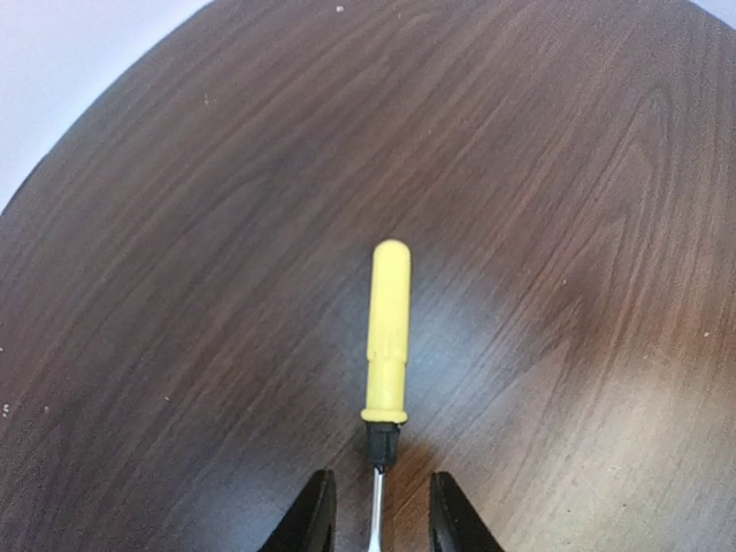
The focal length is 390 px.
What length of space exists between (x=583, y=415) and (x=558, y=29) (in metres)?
0.292

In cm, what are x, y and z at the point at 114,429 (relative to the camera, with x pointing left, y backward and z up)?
(14.8, -17.3, -8.0)

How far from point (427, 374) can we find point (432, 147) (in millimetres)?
127

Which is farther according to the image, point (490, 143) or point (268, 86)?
point (268, 86)

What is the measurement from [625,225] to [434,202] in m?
0.111

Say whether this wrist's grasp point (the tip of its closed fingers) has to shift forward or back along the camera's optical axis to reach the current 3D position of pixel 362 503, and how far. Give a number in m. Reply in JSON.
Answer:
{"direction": "forward", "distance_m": 0.061}

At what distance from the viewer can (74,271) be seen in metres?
0.210

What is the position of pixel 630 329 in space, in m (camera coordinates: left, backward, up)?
(-0.128, -0.168, -0.021)

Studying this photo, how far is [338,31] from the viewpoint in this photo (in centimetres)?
26.0

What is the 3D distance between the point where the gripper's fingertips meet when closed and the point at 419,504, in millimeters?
75

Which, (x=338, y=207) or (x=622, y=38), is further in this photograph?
(x=622, y=38)

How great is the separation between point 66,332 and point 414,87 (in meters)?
0.280

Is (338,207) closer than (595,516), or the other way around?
(595,516)

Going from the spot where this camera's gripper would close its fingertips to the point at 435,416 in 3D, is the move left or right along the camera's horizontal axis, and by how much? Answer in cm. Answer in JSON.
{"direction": "right", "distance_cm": 2.4}

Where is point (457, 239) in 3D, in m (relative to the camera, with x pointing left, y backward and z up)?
(-0.040, -0.191, 0.024)

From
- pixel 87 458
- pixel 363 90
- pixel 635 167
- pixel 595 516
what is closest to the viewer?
pixel 595 516

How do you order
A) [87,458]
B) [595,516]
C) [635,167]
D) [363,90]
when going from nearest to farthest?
[595,516]
[87,458]
[635,167]
[363,90]

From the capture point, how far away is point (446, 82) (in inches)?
9.06

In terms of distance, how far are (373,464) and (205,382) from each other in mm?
93

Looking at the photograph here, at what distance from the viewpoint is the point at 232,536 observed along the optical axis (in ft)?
0.497

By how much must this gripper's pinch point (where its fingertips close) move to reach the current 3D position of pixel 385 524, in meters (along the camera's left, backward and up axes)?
(-0.002, -0.057, -0.052)

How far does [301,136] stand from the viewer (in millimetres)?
223

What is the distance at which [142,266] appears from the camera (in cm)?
20.4

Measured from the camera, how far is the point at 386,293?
17.0 centimetres

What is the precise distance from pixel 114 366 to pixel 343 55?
257mm

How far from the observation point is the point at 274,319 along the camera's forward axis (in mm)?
186

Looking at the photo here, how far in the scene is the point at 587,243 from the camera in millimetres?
184
